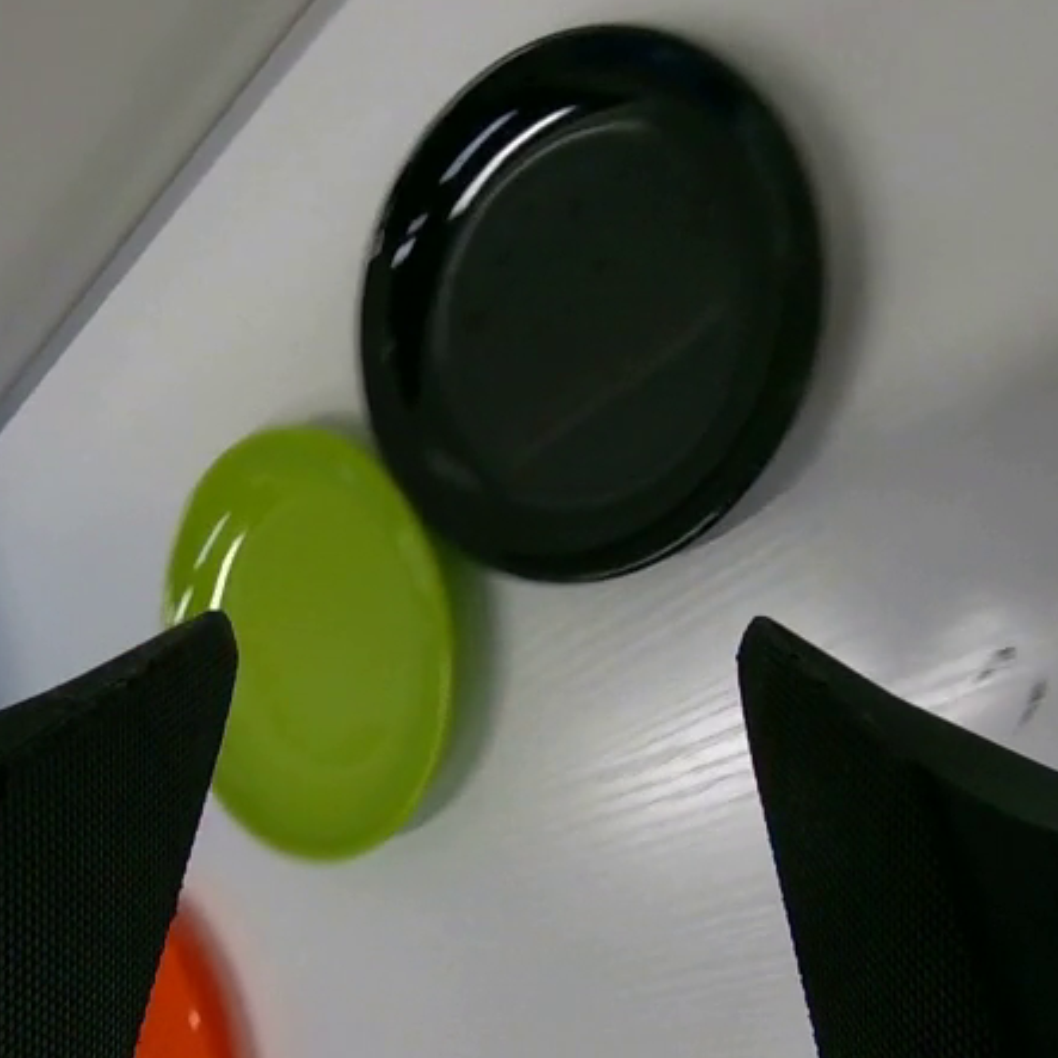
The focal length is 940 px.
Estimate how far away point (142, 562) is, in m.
0.408
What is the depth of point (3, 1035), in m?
0.085
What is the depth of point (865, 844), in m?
0.095
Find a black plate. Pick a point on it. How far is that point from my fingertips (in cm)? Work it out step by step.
Where the fingertips would meet: pixel (483, 639), depth ≈ 14.9 cm
Black plate: pixel (591, 299), depth ≈ 26.5 cm
Ahead = object depth - fingertip depth = 26.5 - 14.9 = 11.6 cm
Right of the fingertips ≈ 2.6 cm
Down from the fingertips ≈ -8.1 cm
Straight-line distance = sqrt(ahead^2 + right^2 + down^2) = sqrt(11.6^2 + 2.6^2 + (-8.1)^2) = 14.4 cm
